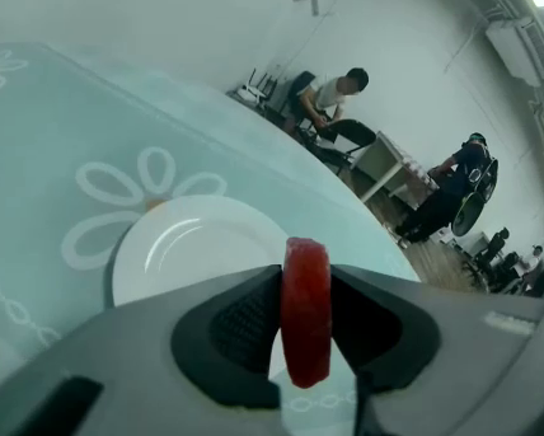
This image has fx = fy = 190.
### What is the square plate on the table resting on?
The plate is round; it's on a pale blue-green tablecloth.

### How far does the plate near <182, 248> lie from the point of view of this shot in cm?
15 centimetres

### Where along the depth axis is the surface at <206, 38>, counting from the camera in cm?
68 centimetres

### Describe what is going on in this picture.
A gripper with black fingers holds a reddish, elongated object above a table with a pale blue-green floral covering and a white plate. In the background, tilted by the camera angle, one person is sitting and another is standing near a desk, with more people farther off. The room has white walls and a wood-look floor.

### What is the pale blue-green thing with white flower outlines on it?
It is a tablecloth or table covering with a floral pattern.

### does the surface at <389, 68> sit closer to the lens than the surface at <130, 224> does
No

